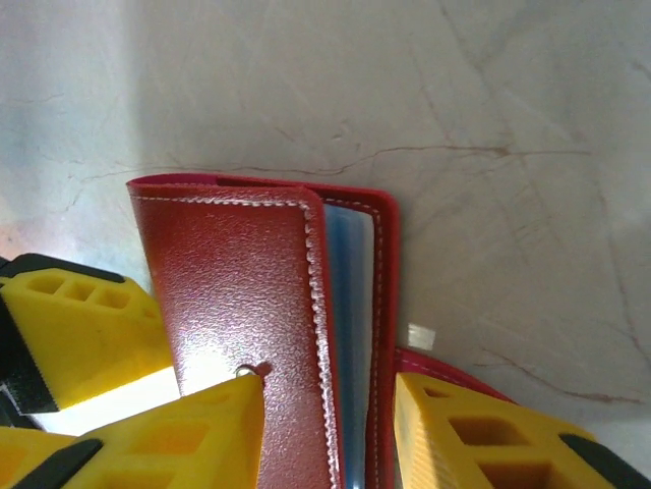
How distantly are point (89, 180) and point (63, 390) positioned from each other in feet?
0.274

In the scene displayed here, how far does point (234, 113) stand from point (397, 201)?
53mm

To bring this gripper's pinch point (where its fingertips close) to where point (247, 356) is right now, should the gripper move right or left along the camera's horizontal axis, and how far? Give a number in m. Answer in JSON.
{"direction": "left", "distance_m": 0.021}

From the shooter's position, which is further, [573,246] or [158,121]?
[158,121]

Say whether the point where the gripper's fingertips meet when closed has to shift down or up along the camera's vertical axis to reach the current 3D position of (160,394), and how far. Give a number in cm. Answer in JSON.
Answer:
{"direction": "down", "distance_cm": 3.5}

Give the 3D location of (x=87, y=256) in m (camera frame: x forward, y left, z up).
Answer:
(0.185, 0.109, -0.005)

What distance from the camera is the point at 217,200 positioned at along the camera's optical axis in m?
0.095

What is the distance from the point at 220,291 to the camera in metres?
0.104

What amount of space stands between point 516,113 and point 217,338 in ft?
0.297

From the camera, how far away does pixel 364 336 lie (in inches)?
3.83

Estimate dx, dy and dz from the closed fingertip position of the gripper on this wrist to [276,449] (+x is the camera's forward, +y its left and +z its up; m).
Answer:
(0.022, 0.014, -0.024)

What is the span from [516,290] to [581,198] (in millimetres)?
22

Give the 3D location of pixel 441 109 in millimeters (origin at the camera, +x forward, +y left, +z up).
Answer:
(81, -25, 28)

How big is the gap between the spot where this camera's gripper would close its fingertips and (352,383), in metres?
0.010

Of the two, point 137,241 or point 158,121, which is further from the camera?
point 137,241

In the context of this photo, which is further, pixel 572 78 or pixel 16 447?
pixel 16 447

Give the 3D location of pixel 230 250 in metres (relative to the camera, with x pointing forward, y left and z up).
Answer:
(0.098, 0.022, -0.001)

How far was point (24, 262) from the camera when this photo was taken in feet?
0.489

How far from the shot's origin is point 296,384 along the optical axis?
0.102m

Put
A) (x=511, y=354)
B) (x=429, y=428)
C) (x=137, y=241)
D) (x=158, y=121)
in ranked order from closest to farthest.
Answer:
(x=429, y=428) < (x=511, y=354) < (x=158, y=121) < (x=137, y=241)

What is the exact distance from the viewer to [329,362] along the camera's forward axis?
0.311ft

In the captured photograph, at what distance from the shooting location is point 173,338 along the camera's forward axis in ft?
0.407

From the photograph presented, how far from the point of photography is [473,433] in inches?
2.85

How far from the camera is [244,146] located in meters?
0.112

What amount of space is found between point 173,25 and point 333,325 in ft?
0.312

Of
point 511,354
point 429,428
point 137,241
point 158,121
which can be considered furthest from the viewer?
point 137,241
